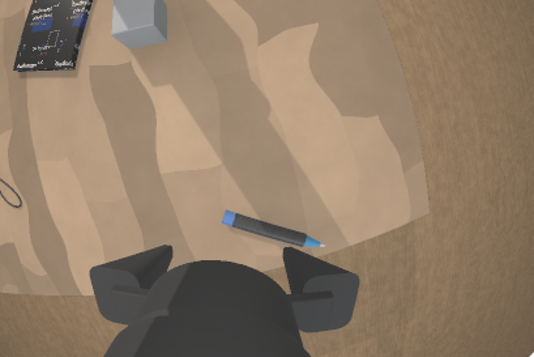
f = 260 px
Project the fingertip-to-book vector onto the approach axis: how long is it? [cm]
~10.5cm
Give me the in-plane correction for aiming the gripper at the book. [cm]
Left by 22.7cm; up by 23.4cm
If the gripper moves 4.4cm in the direction it points, is it still short of the cube, or not?
Yes
Where is the cube left-right relative to the gripper fingers, and how far? [cm]
Left by 8.6cm
